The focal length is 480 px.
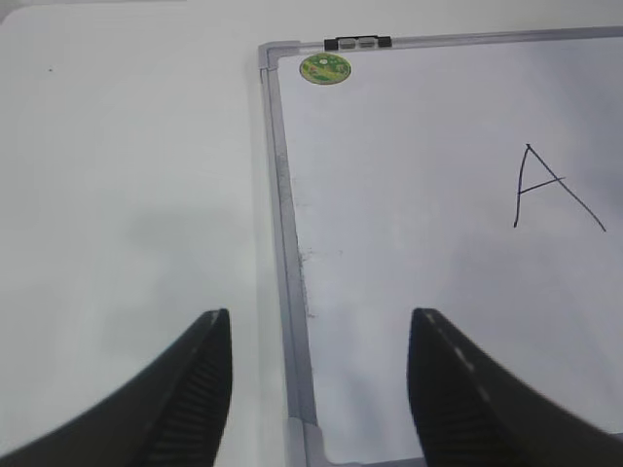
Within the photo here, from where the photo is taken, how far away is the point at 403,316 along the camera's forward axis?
12.83 inches

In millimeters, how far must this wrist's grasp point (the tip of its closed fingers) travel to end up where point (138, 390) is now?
51

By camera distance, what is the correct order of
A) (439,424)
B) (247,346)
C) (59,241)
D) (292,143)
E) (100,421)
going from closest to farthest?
(100,421)
(439,424)
(247,346)
(59,241)
(292,143)

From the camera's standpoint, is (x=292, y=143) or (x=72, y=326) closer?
(x=72, y=326)

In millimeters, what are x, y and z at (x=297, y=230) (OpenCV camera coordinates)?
(-11, 10, 369)

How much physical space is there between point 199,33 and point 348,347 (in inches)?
15.18

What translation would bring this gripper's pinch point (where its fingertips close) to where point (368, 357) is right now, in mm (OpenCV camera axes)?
(34, 58, 188)

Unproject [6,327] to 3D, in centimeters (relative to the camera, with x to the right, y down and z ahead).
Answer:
(-20.3, 7.3, 32.2)

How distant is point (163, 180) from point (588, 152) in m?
0.365

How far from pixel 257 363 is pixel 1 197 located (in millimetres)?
254

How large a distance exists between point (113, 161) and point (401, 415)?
0.306 m

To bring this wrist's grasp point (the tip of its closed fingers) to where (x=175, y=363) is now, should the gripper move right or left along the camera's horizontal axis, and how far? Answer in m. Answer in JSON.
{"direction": "left", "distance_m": 0.028}

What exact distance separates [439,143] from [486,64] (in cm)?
13.0

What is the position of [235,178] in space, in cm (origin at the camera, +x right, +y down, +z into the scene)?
(-6.4, -3.3, 40.1)

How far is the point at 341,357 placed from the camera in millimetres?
308

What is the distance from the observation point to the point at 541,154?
41.8 centimetres

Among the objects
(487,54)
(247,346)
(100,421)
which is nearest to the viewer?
(100,421)

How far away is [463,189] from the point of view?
39.4cm

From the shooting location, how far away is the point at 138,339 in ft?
1.039

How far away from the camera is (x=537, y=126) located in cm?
43.8

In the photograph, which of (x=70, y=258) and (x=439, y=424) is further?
(x=70, y=258)

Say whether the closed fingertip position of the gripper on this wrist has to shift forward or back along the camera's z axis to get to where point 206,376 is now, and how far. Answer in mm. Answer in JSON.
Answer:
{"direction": "back", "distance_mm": 25}

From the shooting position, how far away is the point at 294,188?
394 mm

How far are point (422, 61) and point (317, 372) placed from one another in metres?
0.341

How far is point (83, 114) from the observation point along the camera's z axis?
0.447 meters

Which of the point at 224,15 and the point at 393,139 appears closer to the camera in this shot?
the point at 393,139

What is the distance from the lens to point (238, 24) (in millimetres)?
536
